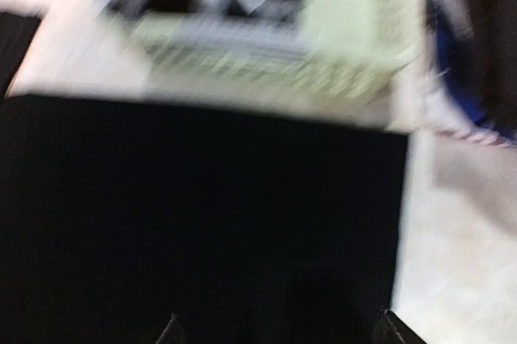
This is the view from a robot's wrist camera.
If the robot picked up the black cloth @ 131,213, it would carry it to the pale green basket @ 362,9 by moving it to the right in the frame.
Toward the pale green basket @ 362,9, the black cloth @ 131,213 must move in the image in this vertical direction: up.
